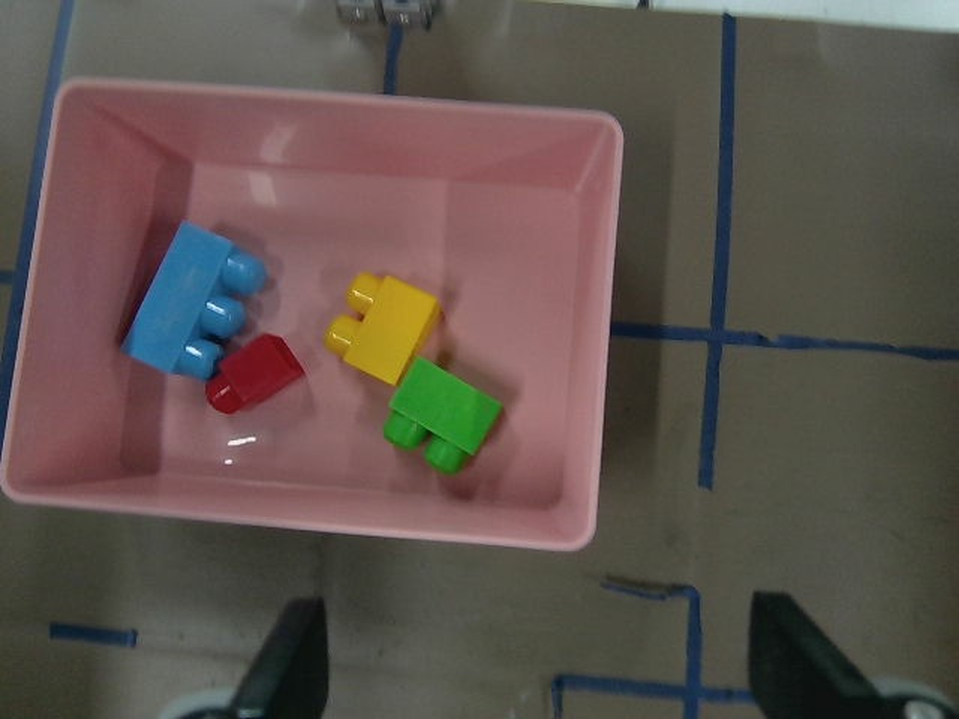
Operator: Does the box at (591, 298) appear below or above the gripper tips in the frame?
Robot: above
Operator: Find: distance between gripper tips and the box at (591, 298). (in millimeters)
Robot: 274 millimetres
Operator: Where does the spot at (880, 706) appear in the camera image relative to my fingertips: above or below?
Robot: below
